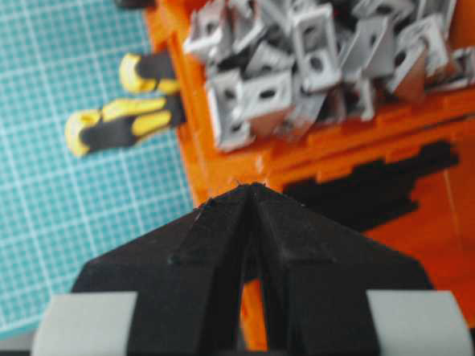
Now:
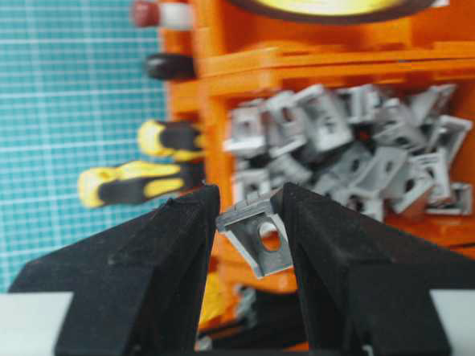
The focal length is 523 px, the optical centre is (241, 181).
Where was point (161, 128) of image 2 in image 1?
[137, 59]
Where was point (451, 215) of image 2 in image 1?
[458, 88]
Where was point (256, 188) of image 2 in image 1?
[232, 95]
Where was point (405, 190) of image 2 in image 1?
[395, 64]
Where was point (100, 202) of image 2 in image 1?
[86, 148]
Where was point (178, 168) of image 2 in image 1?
[162, 101]
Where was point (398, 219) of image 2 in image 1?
[398, 101]
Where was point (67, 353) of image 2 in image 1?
on the gripper
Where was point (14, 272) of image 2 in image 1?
[46, 249]
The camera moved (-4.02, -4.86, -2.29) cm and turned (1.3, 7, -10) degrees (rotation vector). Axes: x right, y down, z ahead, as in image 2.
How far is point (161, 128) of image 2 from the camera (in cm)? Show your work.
Match in image 1: (137, 59)
Lens distortion: small
Corrected for the turn = (137, 59) rotated by (-1.3, -7, 10) degrees = (92, 46)
Shift in y = 46 − 128 = -82 px
Pixels from centre = 46 − 181 = -135 px
Depth = (focal length × move down − pixels from centre × move ahead) ÷ shift = (523 × (-4.86) − (-135) × (-2.29)) ÷ (-82) = (-2541.78 − 309.15) ÷ (-82) = -2850.93 ÷ (-82) = 34.8 cm
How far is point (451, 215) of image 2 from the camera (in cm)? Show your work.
Match in image 1: (458, 88)
Lens distortion: small
Corrected for the turn = (458, 88) rotated by (-1.3, -7, 10) degrees = (397, 136)
Shift in y = 136 − 215 = -79 px
Pixels from centre = 136 − 181 = -45 px
Depth = (focal length × move down − pixels from centre × move ahead) ÷ shift = (523 × (-4.86) − (-45) × (-2.29)) ÷ (-79) = (-2541.78 − 103.05) ÷ (-79) = -2644.83 ÷ (-79) = 33.5 cm
